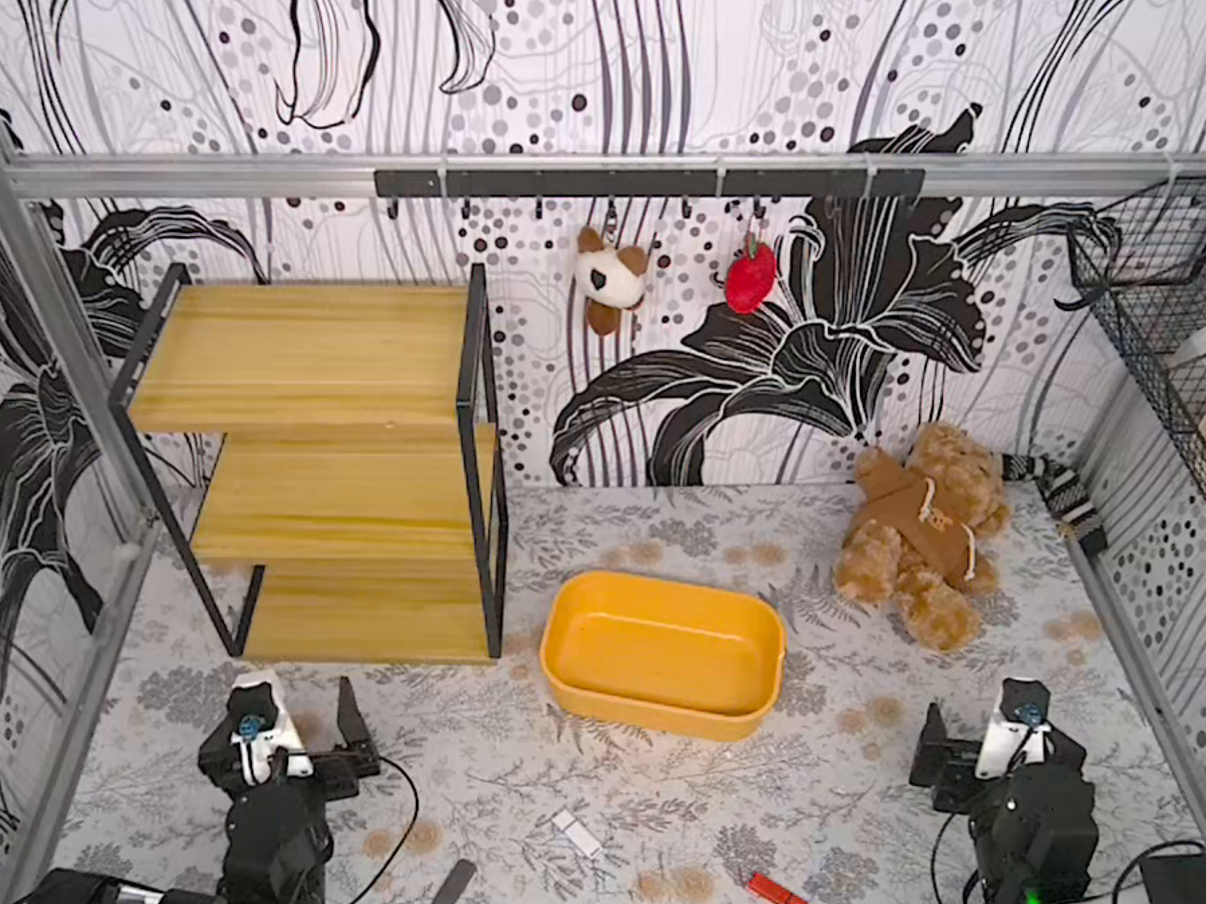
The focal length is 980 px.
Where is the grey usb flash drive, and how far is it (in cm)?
(458, 881), 92.2 cm
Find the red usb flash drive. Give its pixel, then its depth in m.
(770, 888), 0.903 m
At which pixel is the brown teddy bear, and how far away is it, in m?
(928, 519), 1.080 m
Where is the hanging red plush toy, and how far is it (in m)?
(751, 278), 0.961 m
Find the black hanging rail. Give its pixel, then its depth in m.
(388, 181), 0.909 m
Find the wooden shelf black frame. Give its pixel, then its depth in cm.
(358, 429), 80.9 cm
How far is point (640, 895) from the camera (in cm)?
90.8
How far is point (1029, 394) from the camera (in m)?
1.178
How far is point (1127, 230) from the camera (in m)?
1.006
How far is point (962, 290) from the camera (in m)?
1.063
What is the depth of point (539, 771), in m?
0.995
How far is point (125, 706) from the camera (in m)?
1.048
